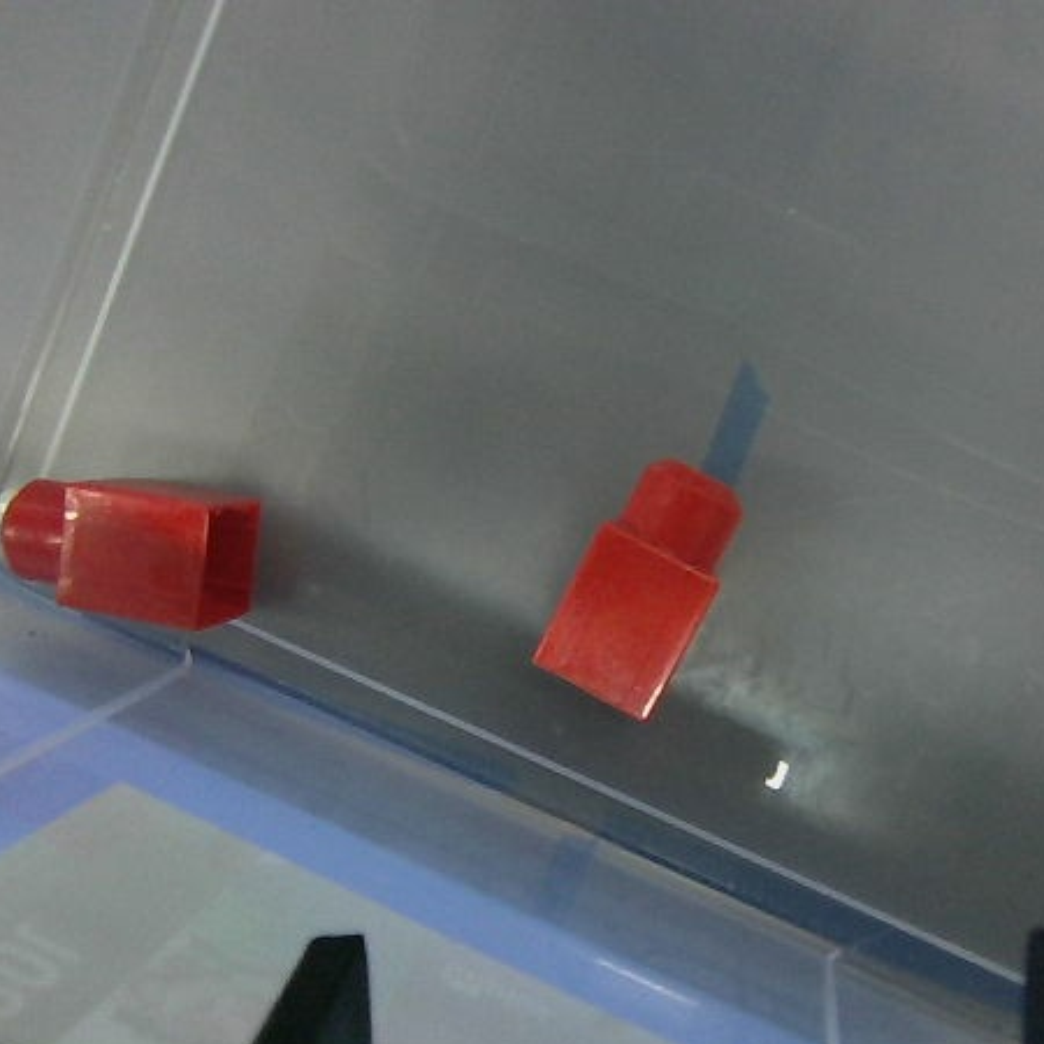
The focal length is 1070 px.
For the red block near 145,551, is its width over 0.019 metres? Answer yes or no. yes
